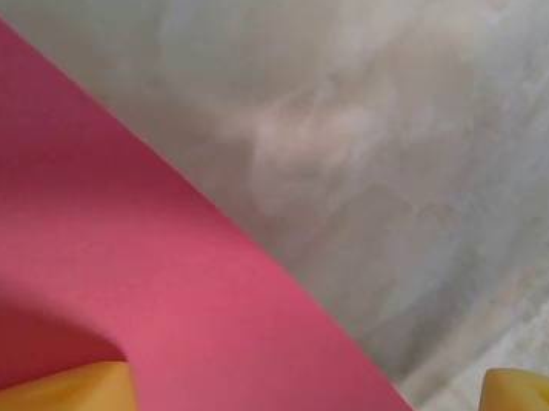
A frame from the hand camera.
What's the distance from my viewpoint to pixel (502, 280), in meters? Around 0.246 m.
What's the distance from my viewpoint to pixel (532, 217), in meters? Around 0.239 m.
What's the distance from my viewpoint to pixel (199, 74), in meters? Around 0.095 m.
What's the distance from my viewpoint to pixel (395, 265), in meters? Around 0.171 m.
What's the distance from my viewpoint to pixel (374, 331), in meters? Around 0.180 m.
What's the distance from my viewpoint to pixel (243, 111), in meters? Around 0.105 m.
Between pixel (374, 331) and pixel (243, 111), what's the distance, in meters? Close to 0.099 m.
